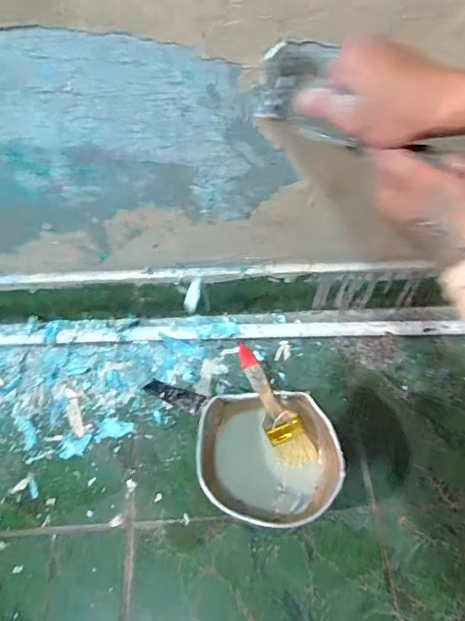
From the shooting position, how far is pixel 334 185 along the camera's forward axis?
1.642 ft

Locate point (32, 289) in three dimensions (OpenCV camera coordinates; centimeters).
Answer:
(-28.1, -3.0, 61.5)

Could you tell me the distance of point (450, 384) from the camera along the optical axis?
639mm

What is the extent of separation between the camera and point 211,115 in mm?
412

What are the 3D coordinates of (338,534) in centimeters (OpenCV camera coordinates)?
(13.0, 27.4, 53.6)

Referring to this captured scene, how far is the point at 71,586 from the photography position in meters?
0.515

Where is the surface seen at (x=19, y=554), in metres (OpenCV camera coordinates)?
(-0.256, 0.293, 0.526)

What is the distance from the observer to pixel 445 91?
305 mm

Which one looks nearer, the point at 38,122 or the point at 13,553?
the point at 38,122

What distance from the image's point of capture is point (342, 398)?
0.633m

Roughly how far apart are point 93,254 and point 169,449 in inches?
10.97

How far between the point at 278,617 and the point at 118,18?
0.610 metres

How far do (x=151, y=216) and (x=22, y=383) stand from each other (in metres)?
0.322

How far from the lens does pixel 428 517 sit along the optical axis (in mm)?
547

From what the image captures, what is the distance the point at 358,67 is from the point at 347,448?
45.6 cm

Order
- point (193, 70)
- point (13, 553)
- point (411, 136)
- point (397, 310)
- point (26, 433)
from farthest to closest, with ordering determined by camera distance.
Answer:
point (397, 310) → point (26, 433) → point (13, 553) → point (193, 70) → point (411, 136)

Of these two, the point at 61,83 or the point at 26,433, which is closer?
the point at 61,83

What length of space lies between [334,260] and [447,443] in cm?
29.4

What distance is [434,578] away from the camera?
1.682 ft

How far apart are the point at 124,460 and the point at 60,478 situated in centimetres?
8.4

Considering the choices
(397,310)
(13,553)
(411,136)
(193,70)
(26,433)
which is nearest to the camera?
(411,136)

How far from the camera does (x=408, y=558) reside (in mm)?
524

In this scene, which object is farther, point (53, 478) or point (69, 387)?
point (69, 387)
